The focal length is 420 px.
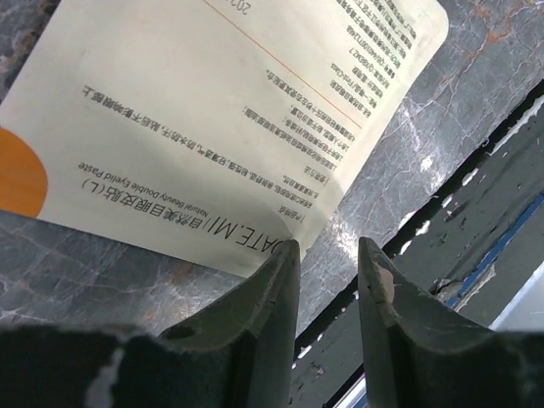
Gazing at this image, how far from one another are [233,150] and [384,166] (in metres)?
0.065

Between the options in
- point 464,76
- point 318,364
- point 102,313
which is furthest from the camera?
point 318,364

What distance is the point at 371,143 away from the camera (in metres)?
0.151

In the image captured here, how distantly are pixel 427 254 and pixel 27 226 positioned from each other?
15.7cm

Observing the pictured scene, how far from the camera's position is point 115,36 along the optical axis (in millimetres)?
101

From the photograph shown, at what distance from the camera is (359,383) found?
0.206 meters

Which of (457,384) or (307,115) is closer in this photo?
(457,384)

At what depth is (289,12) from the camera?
11.6 cm

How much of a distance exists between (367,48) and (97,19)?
77 mm

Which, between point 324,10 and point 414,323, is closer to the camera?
point 414,323

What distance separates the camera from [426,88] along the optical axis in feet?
0.505

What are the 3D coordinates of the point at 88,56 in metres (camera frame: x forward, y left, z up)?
(0.100, 0.041, 0.033)

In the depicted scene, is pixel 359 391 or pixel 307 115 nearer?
pixel 307 115

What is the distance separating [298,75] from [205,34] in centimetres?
2.9

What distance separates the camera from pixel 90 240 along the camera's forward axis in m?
0.120

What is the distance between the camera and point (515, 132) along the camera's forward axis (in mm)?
191

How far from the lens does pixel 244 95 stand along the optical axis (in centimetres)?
11.9

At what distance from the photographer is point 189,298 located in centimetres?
14.1

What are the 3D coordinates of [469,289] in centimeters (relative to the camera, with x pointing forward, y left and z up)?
(22.0, -10.8, -4.7)

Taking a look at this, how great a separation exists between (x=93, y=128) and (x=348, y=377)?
158 millimetres

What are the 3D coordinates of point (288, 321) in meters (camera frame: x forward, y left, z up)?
(0.112, -0.005, -0.031)

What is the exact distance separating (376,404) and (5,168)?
0.096 metres

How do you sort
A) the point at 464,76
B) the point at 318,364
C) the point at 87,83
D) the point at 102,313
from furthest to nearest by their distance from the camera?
the point at 318,364 → the point at 464,76 → the point at 102,313 → the point at 87,83
